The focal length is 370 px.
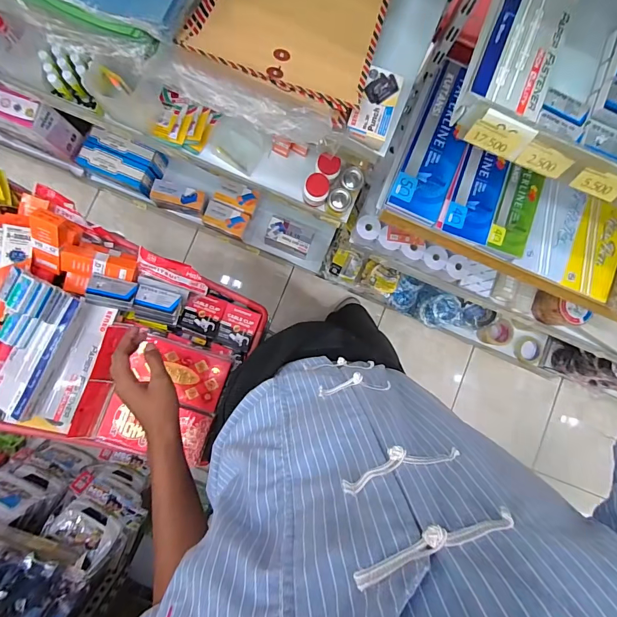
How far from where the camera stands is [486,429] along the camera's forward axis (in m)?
1.560

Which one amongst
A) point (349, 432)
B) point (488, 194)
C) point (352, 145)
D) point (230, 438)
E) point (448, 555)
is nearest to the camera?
point (448, 555)

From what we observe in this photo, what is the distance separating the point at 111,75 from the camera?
81.4cm

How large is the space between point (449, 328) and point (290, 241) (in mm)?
645

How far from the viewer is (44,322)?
0.551 metres

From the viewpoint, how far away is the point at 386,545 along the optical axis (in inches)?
8.20

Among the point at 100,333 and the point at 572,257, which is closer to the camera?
the point at 100,333

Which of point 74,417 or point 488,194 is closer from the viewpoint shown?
point 74,417

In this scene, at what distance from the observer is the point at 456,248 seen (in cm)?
75.1

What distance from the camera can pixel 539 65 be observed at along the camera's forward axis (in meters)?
0.386

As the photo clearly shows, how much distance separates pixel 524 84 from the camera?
38.4 cm

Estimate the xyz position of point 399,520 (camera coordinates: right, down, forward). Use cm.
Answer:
(5.4, 12.6, 21.9)

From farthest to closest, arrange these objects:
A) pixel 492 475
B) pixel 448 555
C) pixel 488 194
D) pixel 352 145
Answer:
1. pixel 488 194
2. pixel 352 145
3. pixel 492 475
4. pixel 448 555

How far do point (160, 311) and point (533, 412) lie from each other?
5.405 feet

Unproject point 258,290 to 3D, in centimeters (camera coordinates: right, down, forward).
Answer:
(-20.1, -7.2, 148.8)

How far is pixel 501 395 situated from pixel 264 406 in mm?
1479

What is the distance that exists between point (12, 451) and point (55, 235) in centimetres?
95.0

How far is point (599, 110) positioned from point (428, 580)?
469mm

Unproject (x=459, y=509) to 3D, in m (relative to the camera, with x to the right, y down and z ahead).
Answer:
(0.090, 0.119, 0.218)

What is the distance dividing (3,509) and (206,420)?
65.6 centimetres

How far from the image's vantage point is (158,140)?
893 millimetres

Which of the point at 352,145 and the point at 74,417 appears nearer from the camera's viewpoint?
the point at 352,145

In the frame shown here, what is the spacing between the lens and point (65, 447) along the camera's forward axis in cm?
122.6
